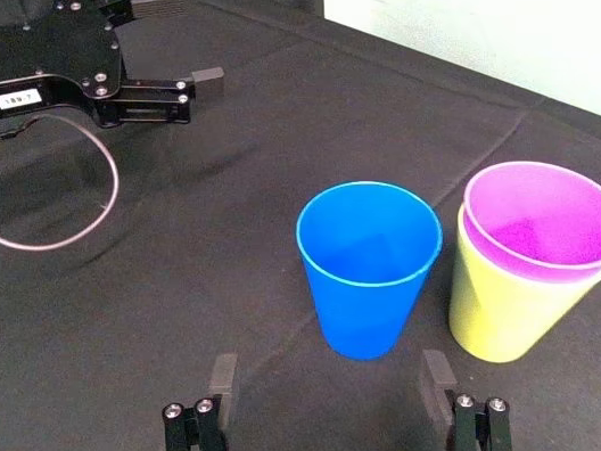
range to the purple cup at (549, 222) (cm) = 22
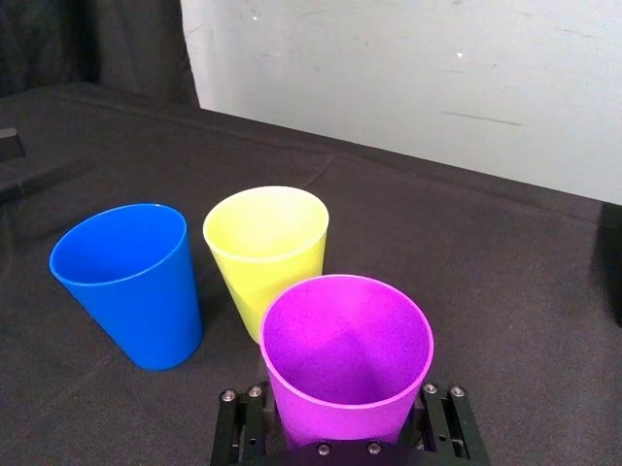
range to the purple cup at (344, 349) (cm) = 17
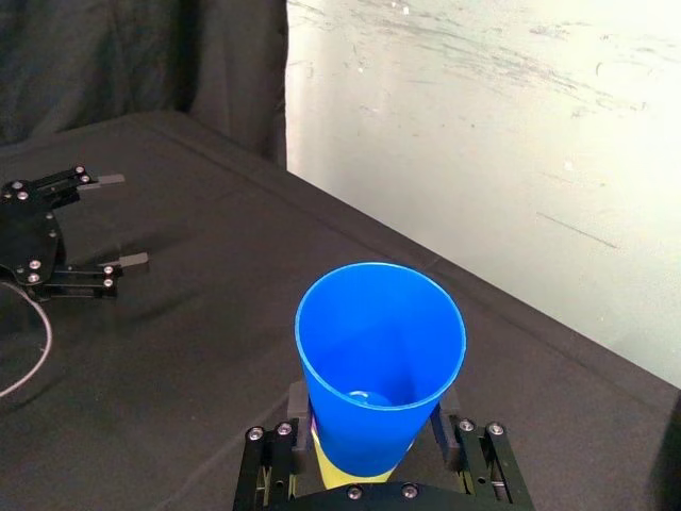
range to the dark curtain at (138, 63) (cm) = 68
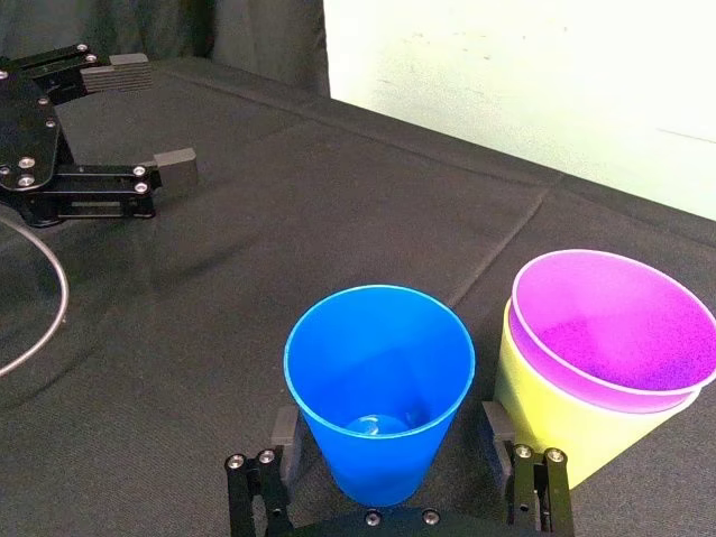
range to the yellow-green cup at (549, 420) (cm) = 15
